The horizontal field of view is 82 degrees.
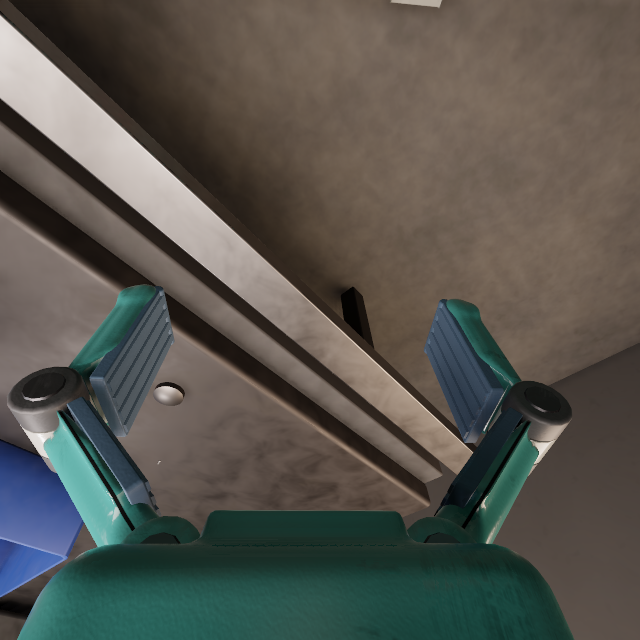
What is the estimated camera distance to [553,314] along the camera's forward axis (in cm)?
139.7

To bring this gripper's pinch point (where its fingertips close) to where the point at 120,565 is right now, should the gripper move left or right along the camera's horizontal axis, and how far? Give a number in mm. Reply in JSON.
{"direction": "left", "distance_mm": 20}

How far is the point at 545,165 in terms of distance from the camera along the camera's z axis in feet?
3.496

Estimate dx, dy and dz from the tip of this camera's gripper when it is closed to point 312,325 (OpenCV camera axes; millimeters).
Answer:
(-3, 8, 328)

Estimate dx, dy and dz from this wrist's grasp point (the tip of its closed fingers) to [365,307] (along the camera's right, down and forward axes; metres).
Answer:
(0.174, -0.046, 1.215)

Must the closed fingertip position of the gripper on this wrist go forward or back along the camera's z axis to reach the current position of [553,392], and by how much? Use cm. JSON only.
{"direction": "back", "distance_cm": 4.0}

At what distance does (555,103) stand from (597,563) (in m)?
1.406

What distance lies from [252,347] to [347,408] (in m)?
0.201

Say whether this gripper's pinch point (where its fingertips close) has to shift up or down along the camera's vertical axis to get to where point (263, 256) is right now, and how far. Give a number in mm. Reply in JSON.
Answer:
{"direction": "up", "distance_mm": 70}

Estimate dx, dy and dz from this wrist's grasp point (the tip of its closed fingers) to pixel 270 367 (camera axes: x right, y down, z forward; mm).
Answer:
(-69, 72, 418)

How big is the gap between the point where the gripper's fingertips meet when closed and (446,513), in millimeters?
79

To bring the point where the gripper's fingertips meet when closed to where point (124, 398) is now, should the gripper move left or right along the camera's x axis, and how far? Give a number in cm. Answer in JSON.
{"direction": "left", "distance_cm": 4.8}

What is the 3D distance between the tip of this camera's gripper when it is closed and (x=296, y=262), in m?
1.115

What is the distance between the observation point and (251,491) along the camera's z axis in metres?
0.674

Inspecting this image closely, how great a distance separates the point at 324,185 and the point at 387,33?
383 mm

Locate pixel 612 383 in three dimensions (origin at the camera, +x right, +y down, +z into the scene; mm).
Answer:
(1176, 255, 1473)

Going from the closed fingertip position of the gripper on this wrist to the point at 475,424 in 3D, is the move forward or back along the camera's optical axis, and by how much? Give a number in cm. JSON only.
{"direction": "back", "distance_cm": 3.0}

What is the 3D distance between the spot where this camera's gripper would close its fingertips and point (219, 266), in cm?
30.0

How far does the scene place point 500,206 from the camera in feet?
3.726

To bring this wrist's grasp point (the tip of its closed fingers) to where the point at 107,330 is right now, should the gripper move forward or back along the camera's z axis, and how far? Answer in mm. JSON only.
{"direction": "back", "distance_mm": 32}
